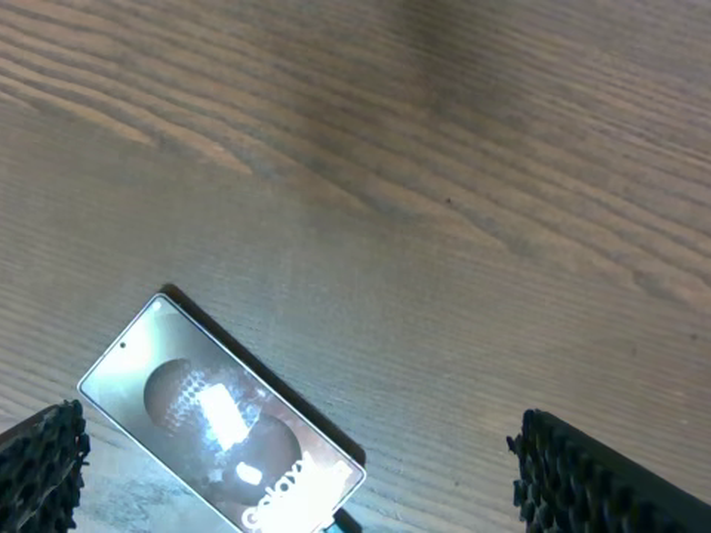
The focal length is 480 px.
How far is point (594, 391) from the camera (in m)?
0.292
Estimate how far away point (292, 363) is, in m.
0.289
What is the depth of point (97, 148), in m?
0.285
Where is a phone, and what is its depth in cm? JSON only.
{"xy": [168, 384], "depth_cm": 27.8}
